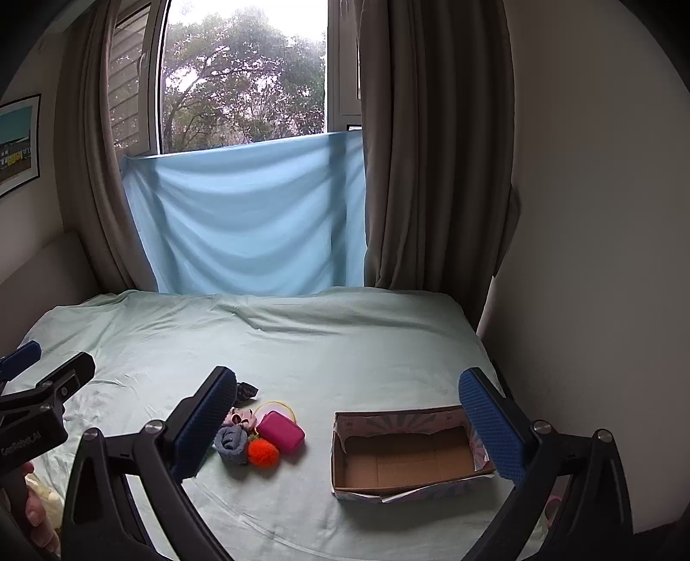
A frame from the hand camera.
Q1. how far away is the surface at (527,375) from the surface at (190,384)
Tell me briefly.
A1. Around 1075 mm.

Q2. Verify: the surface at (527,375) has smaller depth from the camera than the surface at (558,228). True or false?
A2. false

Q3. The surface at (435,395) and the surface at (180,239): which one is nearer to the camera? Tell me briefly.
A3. The surface at (435,395) is closer to the camera.

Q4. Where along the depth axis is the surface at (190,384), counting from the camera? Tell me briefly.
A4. That's 658 mm.

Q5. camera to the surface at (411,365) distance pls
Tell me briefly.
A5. It's 730 mm away.

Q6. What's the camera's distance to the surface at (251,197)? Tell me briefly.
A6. Roughly 1056 mm from the viewpoint.

